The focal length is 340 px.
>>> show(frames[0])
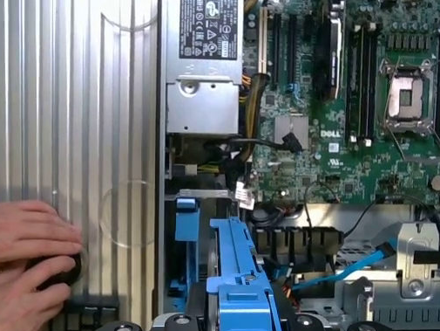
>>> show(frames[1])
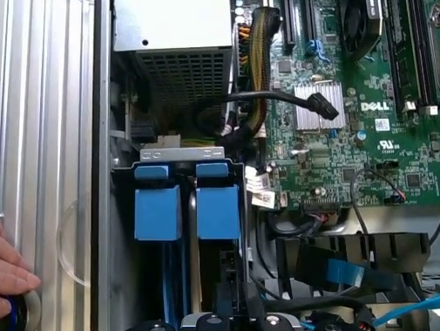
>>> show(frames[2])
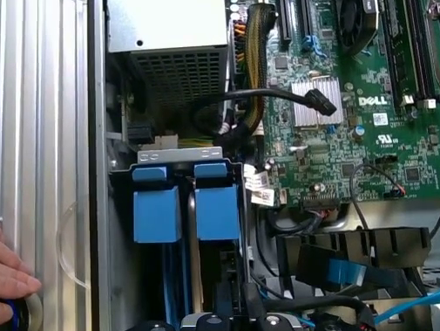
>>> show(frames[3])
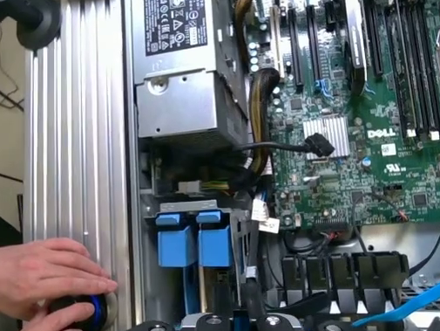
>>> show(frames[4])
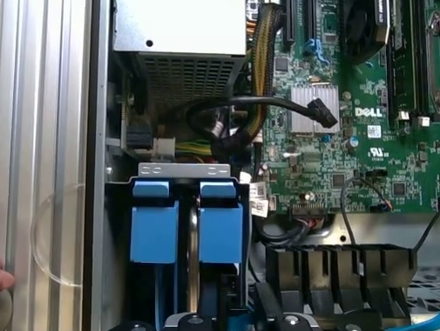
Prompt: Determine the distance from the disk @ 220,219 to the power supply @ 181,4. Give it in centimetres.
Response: 10.5cm.

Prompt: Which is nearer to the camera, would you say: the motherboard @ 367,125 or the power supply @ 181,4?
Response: The power supply.

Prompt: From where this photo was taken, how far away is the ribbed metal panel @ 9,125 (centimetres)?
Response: 31.5cm.

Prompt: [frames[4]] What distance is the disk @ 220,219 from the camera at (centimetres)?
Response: 16.6cm.

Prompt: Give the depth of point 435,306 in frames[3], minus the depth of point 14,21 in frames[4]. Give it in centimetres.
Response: -4.4cm.

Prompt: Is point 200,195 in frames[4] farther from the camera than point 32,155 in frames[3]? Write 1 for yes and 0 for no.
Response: 0

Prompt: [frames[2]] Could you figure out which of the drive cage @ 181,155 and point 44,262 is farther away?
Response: Point 44,262.

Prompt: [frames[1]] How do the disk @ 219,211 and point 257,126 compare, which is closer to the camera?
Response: The disk @ 219,211.

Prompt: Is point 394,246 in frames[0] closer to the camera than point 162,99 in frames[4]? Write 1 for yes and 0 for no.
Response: 0

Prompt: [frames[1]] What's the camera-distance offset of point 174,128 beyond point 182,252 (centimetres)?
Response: 12.9cm.

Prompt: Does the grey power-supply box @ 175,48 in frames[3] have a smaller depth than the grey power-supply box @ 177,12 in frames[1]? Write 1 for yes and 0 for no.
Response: 0

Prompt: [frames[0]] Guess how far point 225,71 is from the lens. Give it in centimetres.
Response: 30.0cm.

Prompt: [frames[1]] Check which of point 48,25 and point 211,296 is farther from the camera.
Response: Point 48,25.

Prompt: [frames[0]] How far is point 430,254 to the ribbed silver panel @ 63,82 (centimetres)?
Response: 49.6cm.

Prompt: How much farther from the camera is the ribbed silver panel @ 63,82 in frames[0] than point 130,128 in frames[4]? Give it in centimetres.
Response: 27.6cm.

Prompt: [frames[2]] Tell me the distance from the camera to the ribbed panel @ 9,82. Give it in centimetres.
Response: 35.3cm.

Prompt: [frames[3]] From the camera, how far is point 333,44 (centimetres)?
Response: 38.5cm.

